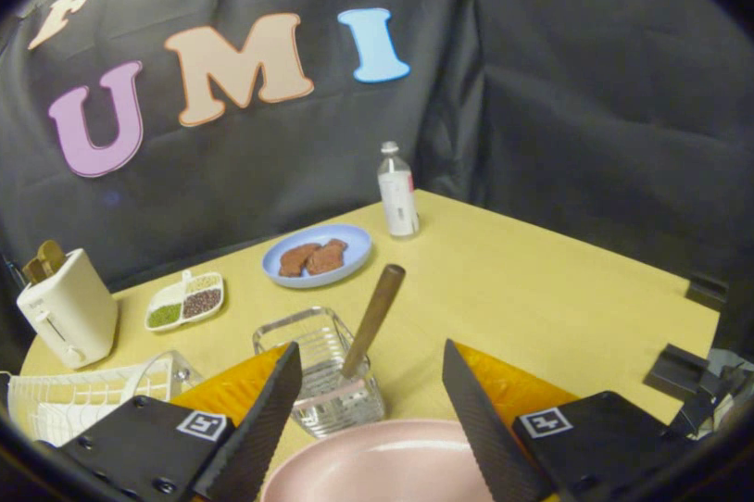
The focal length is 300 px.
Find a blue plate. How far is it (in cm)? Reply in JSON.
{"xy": [325, 232], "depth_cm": 64.6}
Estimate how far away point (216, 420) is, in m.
0.061
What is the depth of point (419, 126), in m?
0.895
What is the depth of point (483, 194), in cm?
111.9
